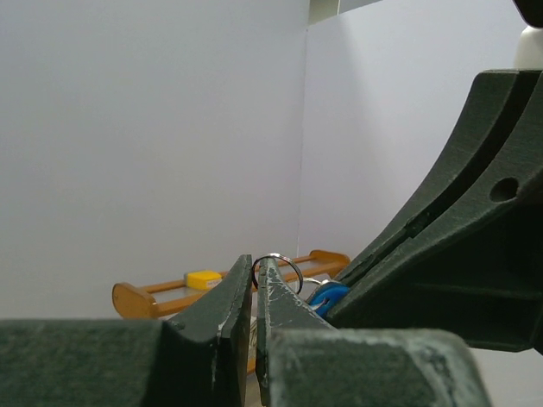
<question>Range to point 287,33?
[1] 1661mm [2] 871mm</question>
<answer>[2]</answer>
<question>Compare the depth of point 402,226 and point 170,22. Which is farther?
[1] point 402,226 [2] point 170,22</question>
<answer>[2]</answer>
<question>I need the depth offset of point 282,221 relative to point 172,137, please.
[1] 433mm [2] 253mm</question>
<answer>[2]</answer>
<question>If you measured from the camera, would point 368,283 or point 166,54 be closer?
[1] point 368,283 [2] point 166,54</question>
<answer>[1]</answer>
<question>Taking depth into account, what's the distance between point 172,137 and point 166,54?
[1] 66mm [2] 152mm [3] 100mm</question>
<answer>[2]</answer>
<question>How far is point 402,226 away from point 282,221?
[1] 2835mm [2] 768mm [3] 1187mm [4] 1834mm</question>
<answer>[2]</answer>
<question>For the log: distance between point 287,33 and point 368,283?
[1] 3596mm [2] 7248mm [3] 885mm [4] 1784mm</question>
<answer>[3]</answer>
